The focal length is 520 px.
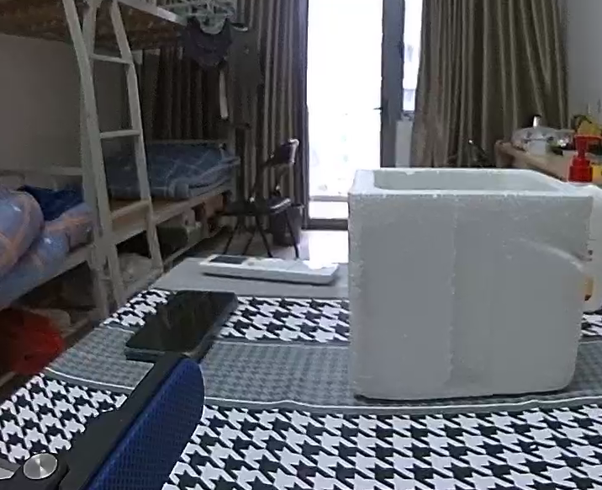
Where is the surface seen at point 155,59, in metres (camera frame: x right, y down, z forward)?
(-1.250, -1.472, 3.971)

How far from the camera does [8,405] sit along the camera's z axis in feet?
1.197

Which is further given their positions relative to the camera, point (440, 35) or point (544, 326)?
point (440, 35)

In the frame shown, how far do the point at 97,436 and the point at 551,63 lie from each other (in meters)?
3.996

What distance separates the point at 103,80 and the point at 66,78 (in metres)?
0.480

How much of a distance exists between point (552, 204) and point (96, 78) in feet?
12.372

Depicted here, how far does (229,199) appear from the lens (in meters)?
3.935

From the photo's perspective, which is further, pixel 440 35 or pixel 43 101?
pixel 440 35

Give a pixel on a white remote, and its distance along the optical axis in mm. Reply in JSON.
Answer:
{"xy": [270, 270], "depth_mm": 671}

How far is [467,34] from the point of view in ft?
11.241

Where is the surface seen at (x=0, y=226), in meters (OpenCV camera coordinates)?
(-0.915, -0.033, 1.370)

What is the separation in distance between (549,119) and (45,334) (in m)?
3.488

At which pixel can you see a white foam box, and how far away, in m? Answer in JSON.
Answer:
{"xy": [467, 283], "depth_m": 0.347}

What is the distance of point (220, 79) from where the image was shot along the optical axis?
344.1cm

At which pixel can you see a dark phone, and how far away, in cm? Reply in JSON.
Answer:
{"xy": [183, 322], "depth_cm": 51.5}

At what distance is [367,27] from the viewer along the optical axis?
3.777 m

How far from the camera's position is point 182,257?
332.9 centimetres

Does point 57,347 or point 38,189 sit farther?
point 38,189

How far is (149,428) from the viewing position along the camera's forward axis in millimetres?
93

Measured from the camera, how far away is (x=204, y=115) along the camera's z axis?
3.975 meters
